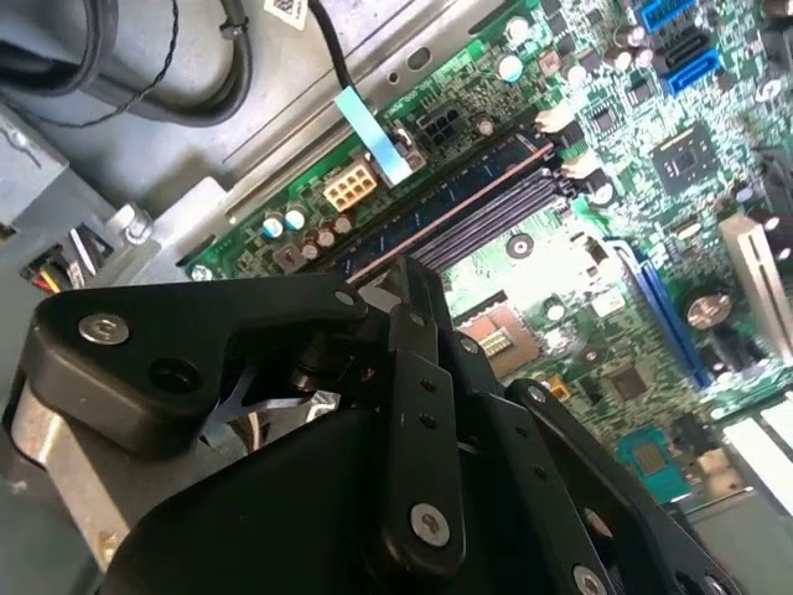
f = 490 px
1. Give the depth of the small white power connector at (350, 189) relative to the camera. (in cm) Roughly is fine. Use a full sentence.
Looking through the camera, the small white power connector at (350, 189) is about 18 centimeters away.
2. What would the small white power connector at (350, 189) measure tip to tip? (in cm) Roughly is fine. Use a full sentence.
At full length, the small white power connector at (350, 189) measures close to 2 centimeters.
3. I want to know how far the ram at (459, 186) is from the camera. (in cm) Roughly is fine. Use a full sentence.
As far as I can tell, the ram at (459, 186) is 17 centimeters from the camera.
